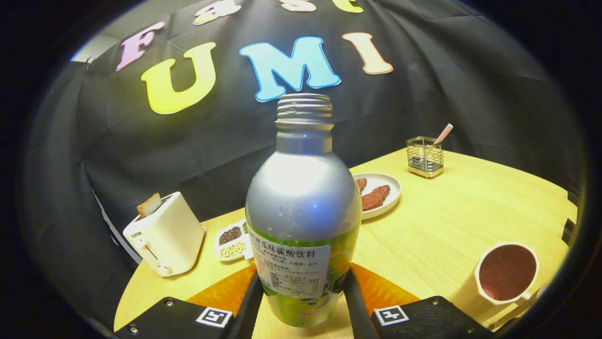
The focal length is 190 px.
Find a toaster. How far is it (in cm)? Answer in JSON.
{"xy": [167, 240], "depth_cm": 29.3}
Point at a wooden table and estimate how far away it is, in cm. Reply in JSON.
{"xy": [439, 229], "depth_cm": 26.6}
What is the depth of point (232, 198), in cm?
63.2
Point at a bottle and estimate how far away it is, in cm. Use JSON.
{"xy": [303, 218], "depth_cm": 7.6}
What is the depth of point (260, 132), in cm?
59.5
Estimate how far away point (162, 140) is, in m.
0.498
